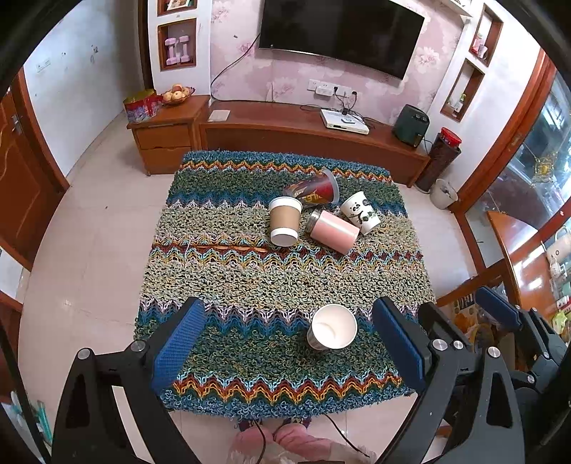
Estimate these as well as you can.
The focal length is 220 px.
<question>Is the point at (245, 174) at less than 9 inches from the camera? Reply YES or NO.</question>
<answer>NO.</answer>
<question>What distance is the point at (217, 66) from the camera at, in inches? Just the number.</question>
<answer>45.4</answer>
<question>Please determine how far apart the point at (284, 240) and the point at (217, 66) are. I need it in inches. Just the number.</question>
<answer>59.5</answer>
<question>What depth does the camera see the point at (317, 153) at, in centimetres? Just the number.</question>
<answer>142.4</answer>
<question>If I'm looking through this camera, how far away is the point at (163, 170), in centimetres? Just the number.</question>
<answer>135.6</answer>
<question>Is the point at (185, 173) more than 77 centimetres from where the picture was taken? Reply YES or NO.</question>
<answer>NO.</answer>
